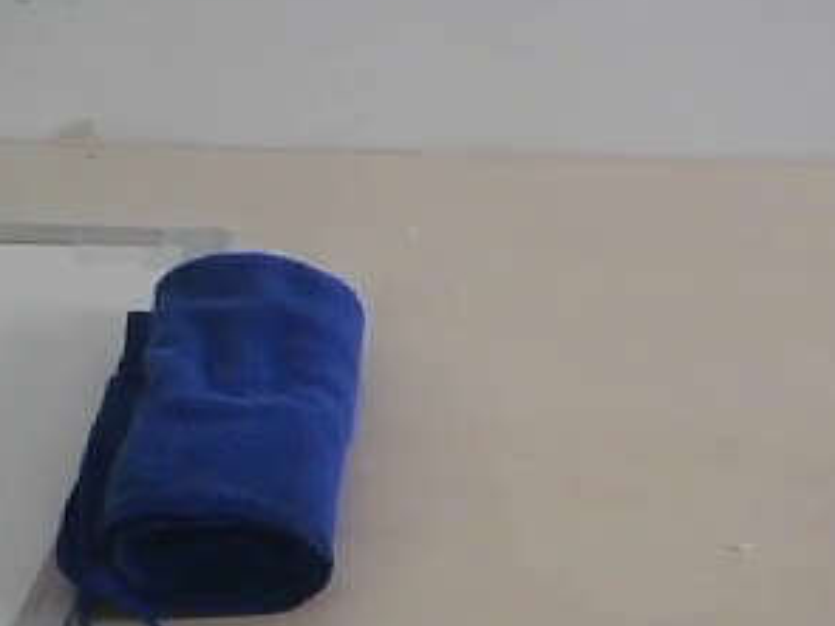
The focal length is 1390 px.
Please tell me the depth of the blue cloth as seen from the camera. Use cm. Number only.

37.8

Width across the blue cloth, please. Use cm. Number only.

7.8

